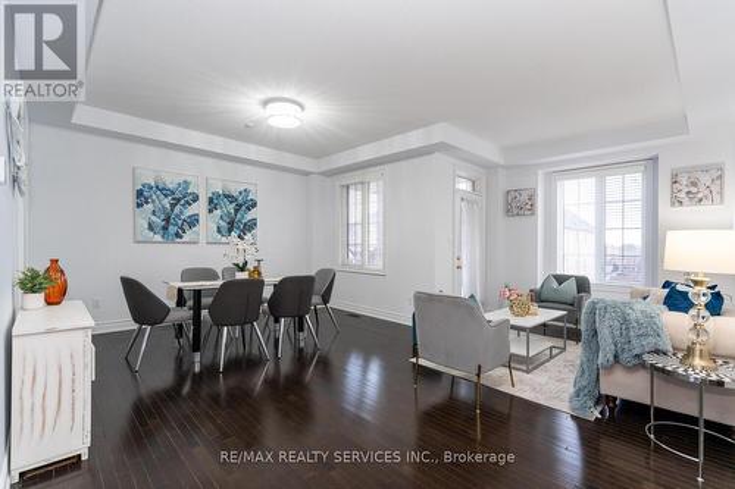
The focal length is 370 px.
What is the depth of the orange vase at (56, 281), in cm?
253.7
